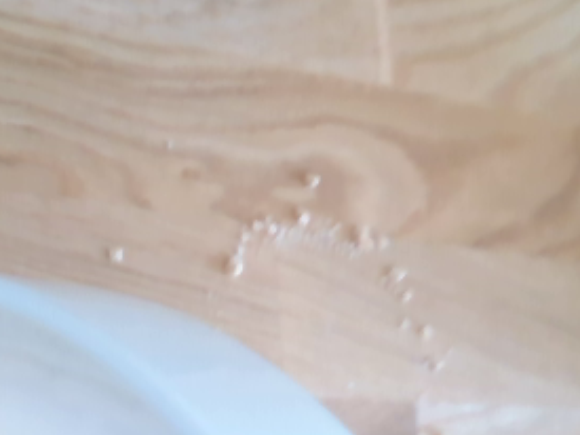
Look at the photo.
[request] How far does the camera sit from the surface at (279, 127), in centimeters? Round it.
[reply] The depth is 38 cm.
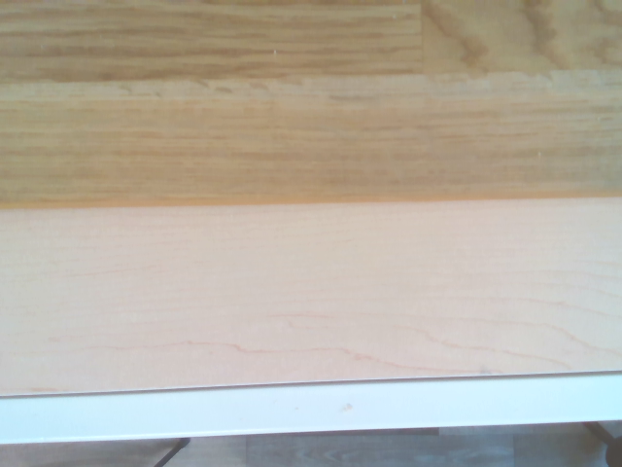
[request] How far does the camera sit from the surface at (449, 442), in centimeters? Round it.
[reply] The depth is 57 cm.
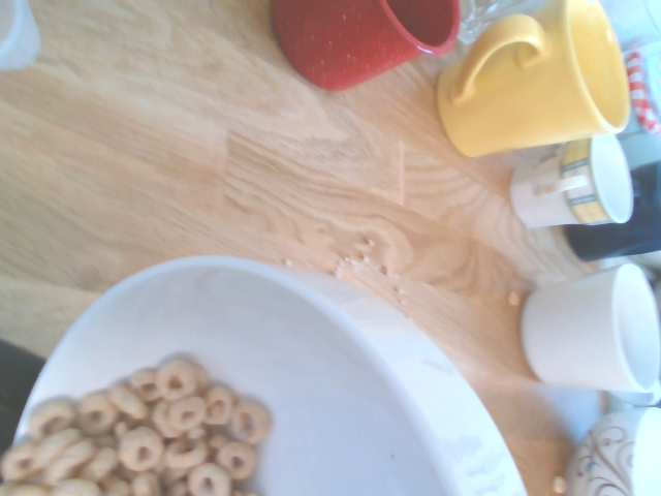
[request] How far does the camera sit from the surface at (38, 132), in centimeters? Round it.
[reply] The depth is 26 cm.
